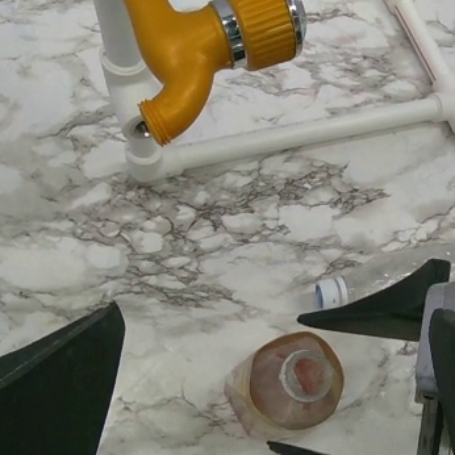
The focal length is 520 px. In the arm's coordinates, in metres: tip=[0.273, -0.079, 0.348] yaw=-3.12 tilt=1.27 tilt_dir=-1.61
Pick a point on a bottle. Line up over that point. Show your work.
Bottle: pixel (284, 391)
Going straight down, the gripper lands at: (209, 417)
Gap right in the picture ≈ 0.035 m
Gap up in the picture ≈ 0.002 m
Picture right, in the arm's axes = (cos(yaw), sin(yaw)) = (cos(-3.12), sin(-3.12)) = (-1.000, -0.022)
Picture up, in the arm's axes = (-sin(yaw), cos(yaw)) = (0.022, -1.000)
Move = gap right × picture right + gap up × picture up = 0.035 × (-1.000, -0.022) + 0.002 × (0.022, -1.000) = (-0.035, -0.003) m
Goal = tip + move = (0.273, -0.079) + (-0.035, -0.003) = (0.238, -0.082) m
Length of the move = √((-0.035)² + (-0.003)²) = 0.035 m
Lined up before moving (within 0.02 m)? 0.035 ≥ 0.02, so no
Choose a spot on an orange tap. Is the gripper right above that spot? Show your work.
Orange tap: pixel (251, 29)
Going straight down, the gripper lands at: (209, 417)
Gap right in the picture ≈ -0.009 m (as if seen from straight overhead; perspective puts the point's pixel right of the landing spot)
Gap up in the picture ≈ 0.130 m
Picture right, in the arm's axes = (cos(yaw), sin(yaw)) = (cos(-3.12), sin(-3.12)) = (-1.000, -0.022)
Picture up, in the arm's axes = (-sin(yaw), cos(yaw)) = (0.022, -1.000)
Move = gap right × picture right + gap up × picture up = -0.009 × (-1.000, -0.022) + 0.130 × (0.022, -1.000) = (0.012, -0.130) m
Goal = tip + move = (0.273, -0.079) + (0.012, -0.130) = (0.285, -0.209) m
Length of the move = √(0.012² + (-0.130)²) = 0.131 m
Lined up (within 0.02 m)? 0.131 ≥ 0.02, so no
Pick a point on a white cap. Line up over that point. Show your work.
White cap: pixel (330, 289)
Going straight down, the gripper lands at: (209, 417)
Gap right in the picture ≈ 0.104 m
Gap up in the picture ≈ 0.116 m
Picture right, in the arm's axes = (cos(yaw), sin(yaw)) = (cos(-3.12), sin(-3.12)) = (-1.000, -0.022)
Picture up, in the arm's axes = (-sin(yaw), cos(yaw)) = (0.022, -1.000)
Move = gap right × picture right + gap up × picture up = 0.104 × (-1.000, -0.022) + 0.116 × (0.022, -1.000) = (-0.101, -0.118) m
Goal = tip + move = (0.273, -0.079) + (-0.101, -0.118) = (0.172, -0.197) m
Length of the move = √((-0.101)² + (-0.118)²) = 0.155 m
Lined up before moving (within 0.02 m)? 0.155 ≥ 0.02, so no
